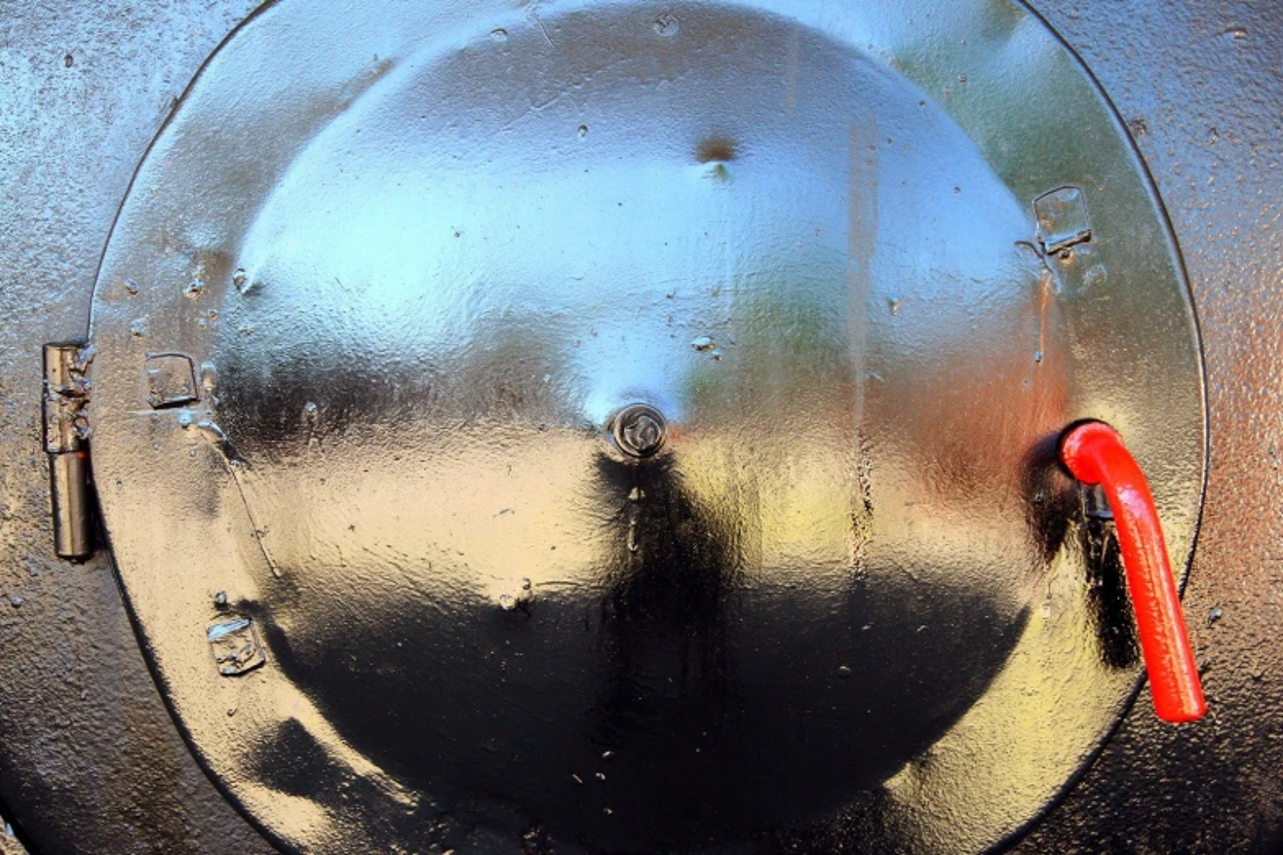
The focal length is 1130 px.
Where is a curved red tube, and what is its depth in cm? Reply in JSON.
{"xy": [1142, 565], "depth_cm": 46.1}
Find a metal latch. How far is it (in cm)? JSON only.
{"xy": [69, 446], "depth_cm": 51.6}
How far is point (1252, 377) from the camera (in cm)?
53.0
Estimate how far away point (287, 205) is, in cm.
50.7
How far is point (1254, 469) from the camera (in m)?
0.535
